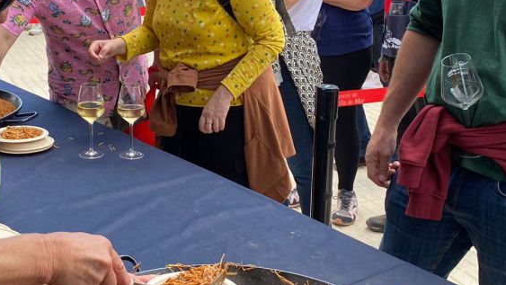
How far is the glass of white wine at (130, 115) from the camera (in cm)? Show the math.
Edges: (130, 85), (130, 160)
True size ≈ 27.1 cm
Size in the image = 160 - 85 = 75 px
Focal length ≈ 710 px
Distance from the camera = focal length × true size / size in the image = 710 × 27.1 / 75 = 256.5 cm
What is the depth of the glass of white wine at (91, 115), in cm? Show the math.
Edges: (90, 80), (89, 159)
True size ≈ 28.0 cm
Size in the image = √((90 - 89)² + (159 - 80)²) = 79 px
Distance from the camera = focal length × true size / size in the image = 710 × 28.0 / 79 = 251.6 cm
